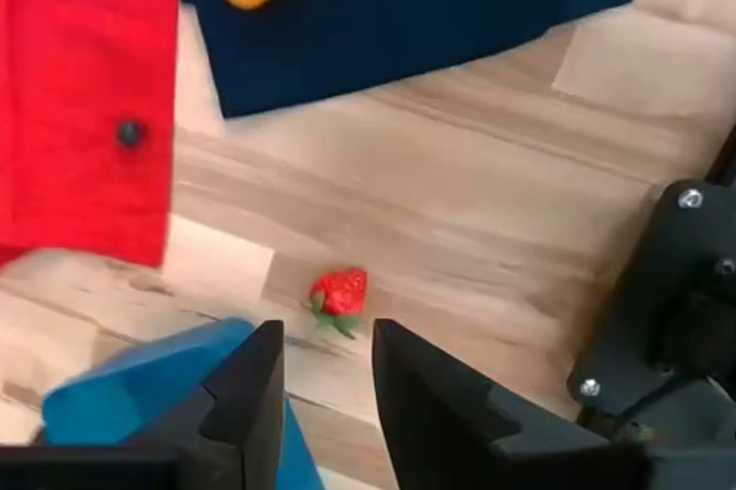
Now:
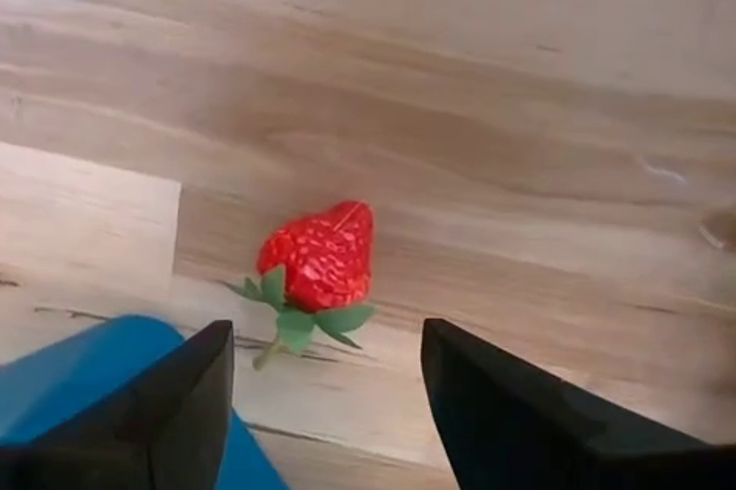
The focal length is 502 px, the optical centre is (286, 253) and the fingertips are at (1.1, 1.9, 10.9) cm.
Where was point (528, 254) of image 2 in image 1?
[439, 303]
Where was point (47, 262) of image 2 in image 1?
[193, 283]
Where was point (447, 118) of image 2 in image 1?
[404, 234]
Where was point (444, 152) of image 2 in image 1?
[401, 249]
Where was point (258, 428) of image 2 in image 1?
[292, 397]
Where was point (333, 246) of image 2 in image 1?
[347, 286]
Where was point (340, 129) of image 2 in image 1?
[355, 233]
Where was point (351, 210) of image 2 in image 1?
[356, 272]
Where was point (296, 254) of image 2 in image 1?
[330, 288]
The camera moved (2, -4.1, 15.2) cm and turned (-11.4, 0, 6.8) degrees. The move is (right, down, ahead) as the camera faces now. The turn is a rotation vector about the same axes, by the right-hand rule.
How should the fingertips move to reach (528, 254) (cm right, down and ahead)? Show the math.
In image 1: (439, 303)
Lens distortion: small
With the camera's turn undone = (439, 303) rotated by (11.4, 0, -6.8) degrees = (438, 184)
Parallax in x = 438 - 528 = -90 px
Pixels from centre = 438 - 286 = 152 px
Depth = (focal length × move right - pixels from centre × move ahead) / parallax = (502 × 2 - 152 × 15.2) / (-90) = (1004 - 2310.4) / (-90) = -1306.4 / (-90) = 14.5 cm
Right of the camera = (x - centre x) × depth / focal length = (528 - 286) × 14.5 / 502 = 7.0 cm
Down from the camera = (y - centre y) × depth / focal length = (254 - 253) × 14.5 / 502 = 0.0 cm
From the fingertips = (right, down, depth) - fingertips = (7.0, 0.0, 14.5) - (1.1, 1.9, 10.9) = (5.9, -1.9, 3.6) cm
Between the fingers? no
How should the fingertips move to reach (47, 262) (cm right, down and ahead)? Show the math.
In image 1: (193, 283)
Lens distortion: small
With the camera's turn undone = (193, 283) rotated by (11.4, 0, -6.8) degrees = (191, 194)
Parallax in x = 191 - 47 = 144 px
Pixels from centre = 191 - 286 = -95 px
Depth = (focal length × move right - pixels from centre × move ahead) / parallax = (502 × 2 - (-95) × 15.2) / 144 = (1004 - (-1444)) / 144 = 2448 / 144 = 17.0 cm
Right of the camera = (x - centre x) × depth / focal length = (47 - 286) × 17.0 / 502 = -8.1 cm
Down from the camera = (y - centre y) × depth / focal length = (262 - 253) × 17.0 / 502 = 0.3 cm
From the fingertips = (right, down, depth) - fingertips = (-8.1, 0.3, 17.0) - (1.1, 1.9, 10.9) = (-9.2, -1.6, 6.1) cm
Between the fingers? no
